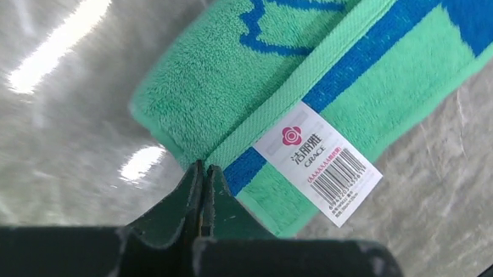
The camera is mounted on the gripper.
(1) Can I get the width of the white label?
Solution: 3.3 centimetres
(2) What would the white label measure tip to tip?
Solution: 5.8 centimetres
(3) How far back from the lens is the white label?
Solution: 16.1 centimetres
